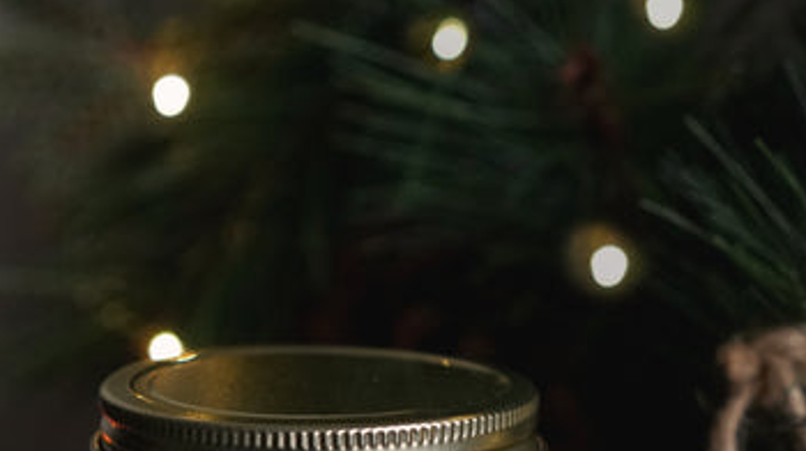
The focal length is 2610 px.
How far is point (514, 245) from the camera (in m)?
0.573
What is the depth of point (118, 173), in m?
0.640
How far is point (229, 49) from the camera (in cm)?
61.8
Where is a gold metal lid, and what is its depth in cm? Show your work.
Position in the image: (318, 419)
Endpoints: (102, 419), (535, 424)
Size in pixels = √((535 − 102)² + (424 − 419)²) = 433 px
Real size ≈ 7.2 cm
Depth = focal length × real size ÷ size in pixels = 2610 × 7.2 ÷ 433 = 43.4 cm
